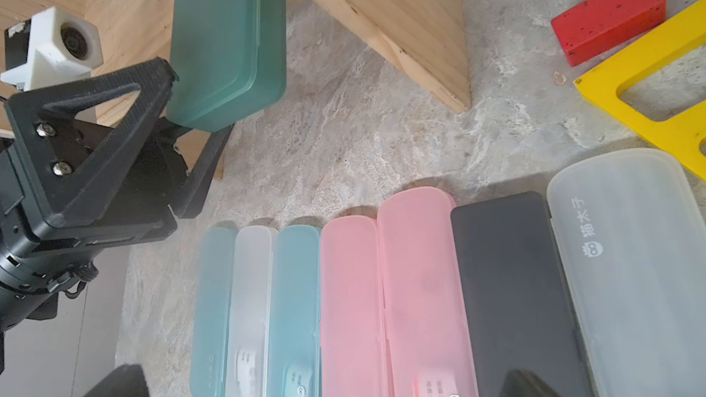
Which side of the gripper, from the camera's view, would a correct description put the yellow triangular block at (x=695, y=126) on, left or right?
right
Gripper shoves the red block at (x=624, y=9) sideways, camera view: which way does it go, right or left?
right
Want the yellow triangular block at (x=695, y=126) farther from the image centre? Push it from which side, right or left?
left
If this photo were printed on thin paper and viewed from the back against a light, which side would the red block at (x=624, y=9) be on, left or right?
left
